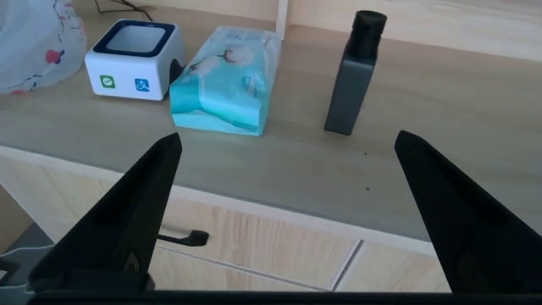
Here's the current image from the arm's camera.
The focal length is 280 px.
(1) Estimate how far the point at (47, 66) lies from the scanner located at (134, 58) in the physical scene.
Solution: Approximately 13.8 centimeters
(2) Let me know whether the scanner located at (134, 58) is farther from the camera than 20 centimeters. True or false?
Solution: True
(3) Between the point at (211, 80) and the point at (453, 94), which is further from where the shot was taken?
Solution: The point at (453, 94)
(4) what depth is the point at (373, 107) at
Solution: Approximately 40.0 centimeters
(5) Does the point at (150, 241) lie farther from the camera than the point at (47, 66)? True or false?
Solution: False
